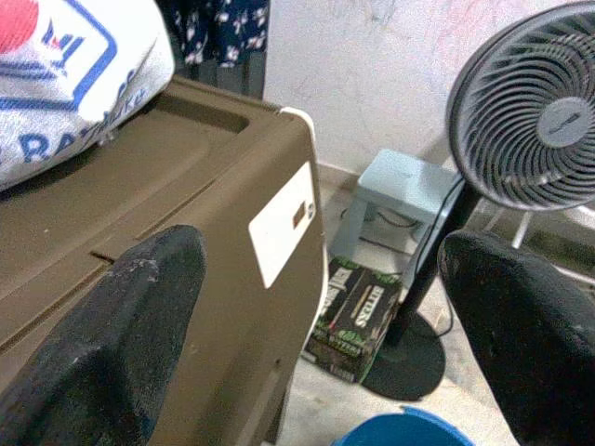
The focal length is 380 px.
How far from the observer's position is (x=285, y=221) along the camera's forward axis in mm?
266

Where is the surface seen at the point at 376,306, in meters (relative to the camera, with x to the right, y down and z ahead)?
(0.172, 0.189, 0.861)

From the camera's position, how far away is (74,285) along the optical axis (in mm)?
143

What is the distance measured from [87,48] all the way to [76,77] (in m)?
0.02

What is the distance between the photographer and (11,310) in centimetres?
13.4

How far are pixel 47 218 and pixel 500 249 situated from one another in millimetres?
201

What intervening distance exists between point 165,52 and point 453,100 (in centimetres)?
37.2

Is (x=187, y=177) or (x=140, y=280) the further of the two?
(x=187, y=177)

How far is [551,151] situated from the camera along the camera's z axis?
496 mm

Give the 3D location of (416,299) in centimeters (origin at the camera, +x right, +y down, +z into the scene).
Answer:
(25.9, 17.1, 84.6)

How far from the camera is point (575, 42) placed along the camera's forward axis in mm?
443

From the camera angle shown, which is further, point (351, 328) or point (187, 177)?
point (351, 328)

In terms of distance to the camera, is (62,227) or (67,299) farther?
(62,227)

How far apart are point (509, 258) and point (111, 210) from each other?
0.607 feet

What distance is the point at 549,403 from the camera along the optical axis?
63mm

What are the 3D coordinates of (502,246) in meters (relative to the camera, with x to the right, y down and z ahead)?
(0.044, 0.005, 0.083)

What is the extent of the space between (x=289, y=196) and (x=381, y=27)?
108.5 centimetres

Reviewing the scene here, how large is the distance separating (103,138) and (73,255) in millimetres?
126

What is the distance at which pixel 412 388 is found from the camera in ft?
2.85

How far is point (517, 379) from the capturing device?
0.233 ft

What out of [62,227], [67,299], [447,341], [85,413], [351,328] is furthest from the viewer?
[447,341]

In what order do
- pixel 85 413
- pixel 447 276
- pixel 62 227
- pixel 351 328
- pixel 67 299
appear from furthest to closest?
pixel 351 328 → pixel 62 227 → pixel 67 299 → pixel 447 276 → pixel 85 413

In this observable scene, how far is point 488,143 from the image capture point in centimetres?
50.7
